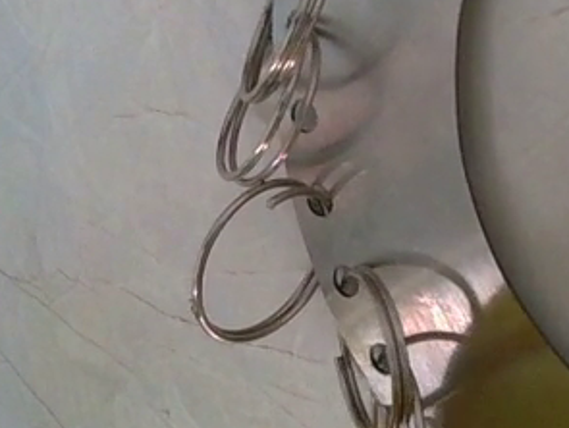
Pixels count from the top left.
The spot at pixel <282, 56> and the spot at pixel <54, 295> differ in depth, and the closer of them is the spot at pixel <282, 56>.
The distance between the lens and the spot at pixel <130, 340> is 142 millimeters.
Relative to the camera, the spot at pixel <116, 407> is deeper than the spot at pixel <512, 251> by 60 millimeters.
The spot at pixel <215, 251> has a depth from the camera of 123 millimeters.
